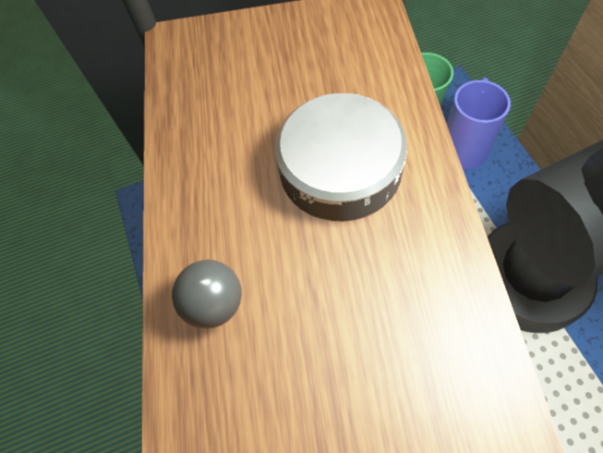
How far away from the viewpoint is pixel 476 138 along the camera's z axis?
2.072 ft

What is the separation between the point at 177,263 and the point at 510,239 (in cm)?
45.1

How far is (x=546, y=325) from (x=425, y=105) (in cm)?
34.6

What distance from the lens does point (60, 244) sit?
1416 mm

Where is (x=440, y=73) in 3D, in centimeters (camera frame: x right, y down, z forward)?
(20.0, -22.0, 68.6)

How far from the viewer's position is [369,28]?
1.303 ft

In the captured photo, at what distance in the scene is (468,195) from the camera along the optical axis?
319 millimetres

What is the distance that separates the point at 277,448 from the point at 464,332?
0.124m

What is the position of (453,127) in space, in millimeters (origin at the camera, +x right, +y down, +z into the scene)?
(206, -134, 643)

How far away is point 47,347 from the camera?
4.196 feet

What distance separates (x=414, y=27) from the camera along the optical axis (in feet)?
5.592

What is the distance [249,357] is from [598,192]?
0.304 meters

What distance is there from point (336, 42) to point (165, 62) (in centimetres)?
14.1

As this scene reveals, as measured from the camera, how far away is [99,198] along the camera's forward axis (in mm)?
1478

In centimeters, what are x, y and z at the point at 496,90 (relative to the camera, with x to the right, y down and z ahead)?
(25.9, -18.1, 63.1)

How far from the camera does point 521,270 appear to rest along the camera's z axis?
0.541m

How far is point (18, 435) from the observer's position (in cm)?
118.4
